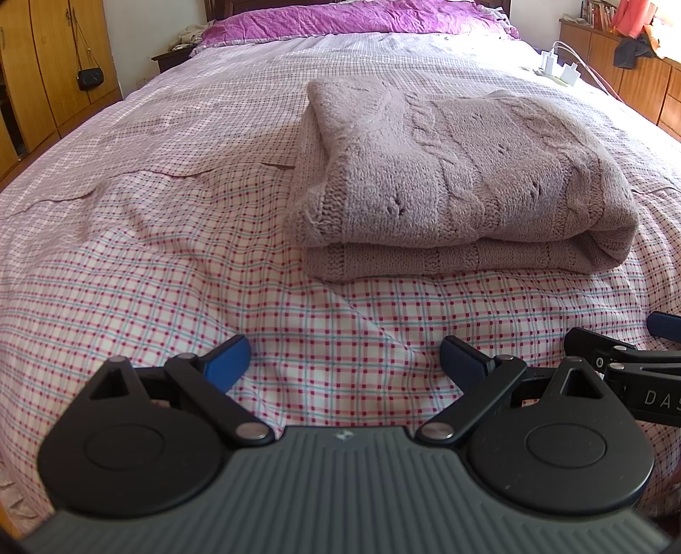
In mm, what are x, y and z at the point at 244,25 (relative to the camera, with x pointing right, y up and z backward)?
(-503, 1184, -1194)

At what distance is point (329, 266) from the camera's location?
0.153m

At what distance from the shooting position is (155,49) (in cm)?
170.1

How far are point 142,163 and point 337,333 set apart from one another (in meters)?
0.264

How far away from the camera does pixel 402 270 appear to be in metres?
0.156

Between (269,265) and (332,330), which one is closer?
(332,330)

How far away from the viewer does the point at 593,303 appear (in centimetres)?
14.4

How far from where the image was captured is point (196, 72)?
0.755m

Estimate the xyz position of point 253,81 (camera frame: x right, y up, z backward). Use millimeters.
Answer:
(-163, 321, -479)

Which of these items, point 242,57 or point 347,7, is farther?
point 347,7

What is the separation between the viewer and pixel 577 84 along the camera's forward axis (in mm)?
679

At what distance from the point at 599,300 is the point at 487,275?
82 mm

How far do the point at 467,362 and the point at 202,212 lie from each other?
0.599 ft

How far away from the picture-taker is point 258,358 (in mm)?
137

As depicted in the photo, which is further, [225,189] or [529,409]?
[225,189]

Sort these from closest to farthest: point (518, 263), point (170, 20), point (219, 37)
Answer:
point (518, 263)
point (219, 37)
point (170, 20)

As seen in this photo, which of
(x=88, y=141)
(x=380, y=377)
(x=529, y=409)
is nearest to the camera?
(x=529, y=409)

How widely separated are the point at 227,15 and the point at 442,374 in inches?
94.22

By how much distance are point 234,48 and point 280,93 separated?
1039 millimetres

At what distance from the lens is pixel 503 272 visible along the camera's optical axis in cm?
15.8

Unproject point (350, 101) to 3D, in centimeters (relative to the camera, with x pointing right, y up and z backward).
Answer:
(0.3, 10.3, -18.4)

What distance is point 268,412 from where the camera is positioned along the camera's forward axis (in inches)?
4.88

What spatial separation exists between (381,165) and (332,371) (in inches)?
3.68
